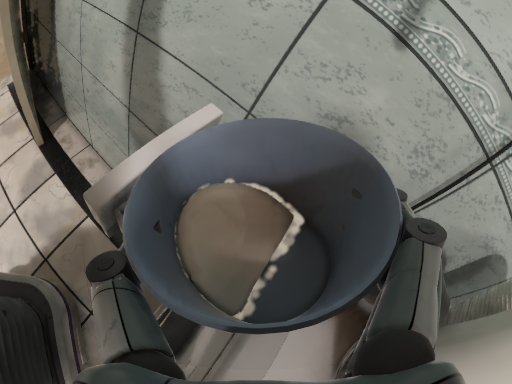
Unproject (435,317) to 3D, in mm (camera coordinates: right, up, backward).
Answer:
(42, -30, -36)

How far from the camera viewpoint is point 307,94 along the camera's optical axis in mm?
304

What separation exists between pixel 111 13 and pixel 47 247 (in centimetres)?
90.2

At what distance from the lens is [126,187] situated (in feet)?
0.588

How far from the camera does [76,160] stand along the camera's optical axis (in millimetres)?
865

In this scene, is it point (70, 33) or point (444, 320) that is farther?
point (70, 33)

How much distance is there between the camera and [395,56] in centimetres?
20.5

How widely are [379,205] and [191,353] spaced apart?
0.225 metres

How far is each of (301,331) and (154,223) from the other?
0.474 ft

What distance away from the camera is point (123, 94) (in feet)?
1.725

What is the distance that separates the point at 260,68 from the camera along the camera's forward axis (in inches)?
12.25

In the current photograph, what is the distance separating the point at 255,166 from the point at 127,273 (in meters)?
0.104

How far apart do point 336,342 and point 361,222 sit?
13.9 centimetres

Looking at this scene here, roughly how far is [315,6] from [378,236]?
28.5 cm

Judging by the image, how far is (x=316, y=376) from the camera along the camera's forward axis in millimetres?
144

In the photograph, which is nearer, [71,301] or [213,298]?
[213,298]

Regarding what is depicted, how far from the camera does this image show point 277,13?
240 mm

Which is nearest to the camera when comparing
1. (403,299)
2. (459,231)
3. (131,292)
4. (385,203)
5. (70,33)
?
(403,299)

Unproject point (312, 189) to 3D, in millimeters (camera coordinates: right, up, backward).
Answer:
(37, 2, -145)

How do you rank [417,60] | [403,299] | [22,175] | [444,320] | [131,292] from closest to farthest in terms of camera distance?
1. [403,299]
2. [131,292]
3. [417,60]
4. [444,320]
5. [22,175]

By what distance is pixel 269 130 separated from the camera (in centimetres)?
13.8

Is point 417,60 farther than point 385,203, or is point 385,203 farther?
point 417,60

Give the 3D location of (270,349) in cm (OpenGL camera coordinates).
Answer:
(1.1, -12.0, -14.4)
